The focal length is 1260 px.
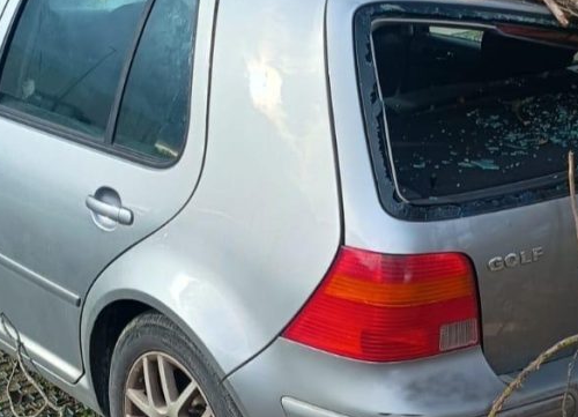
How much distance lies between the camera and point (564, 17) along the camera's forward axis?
11.4ft

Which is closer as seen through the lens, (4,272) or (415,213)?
(415,213)

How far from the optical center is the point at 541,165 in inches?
117

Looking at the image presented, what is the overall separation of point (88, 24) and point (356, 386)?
4.78ft

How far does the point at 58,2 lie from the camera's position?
3.79m

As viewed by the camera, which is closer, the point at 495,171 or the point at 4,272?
the point at 495,171

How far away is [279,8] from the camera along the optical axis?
3.06 m

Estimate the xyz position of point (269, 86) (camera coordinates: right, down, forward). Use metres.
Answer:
(-0.05, -0.29, 3.00)

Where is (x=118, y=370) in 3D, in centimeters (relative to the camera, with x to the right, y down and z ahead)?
(-45, 43, 339)

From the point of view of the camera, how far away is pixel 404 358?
278 centimetres

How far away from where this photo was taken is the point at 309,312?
283cm

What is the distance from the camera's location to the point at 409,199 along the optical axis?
110 inches

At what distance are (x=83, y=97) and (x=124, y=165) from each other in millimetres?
367

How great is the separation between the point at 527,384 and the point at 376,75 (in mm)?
797

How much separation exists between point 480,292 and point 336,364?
358mm

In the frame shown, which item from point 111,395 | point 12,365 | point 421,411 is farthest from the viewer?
point 12,365

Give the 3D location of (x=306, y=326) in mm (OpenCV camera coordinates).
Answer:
(41, 265, 2844)

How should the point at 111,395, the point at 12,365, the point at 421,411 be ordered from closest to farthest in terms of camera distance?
the point at 421,411
the point at 111,395
the point at 12,365

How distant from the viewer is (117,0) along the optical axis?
3568mm

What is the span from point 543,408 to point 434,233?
499 millimetres

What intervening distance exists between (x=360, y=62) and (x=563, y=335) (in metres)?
0.81

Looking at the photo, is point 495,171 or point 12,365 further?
point 12,365

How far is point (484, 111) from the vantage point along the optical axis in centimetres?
327
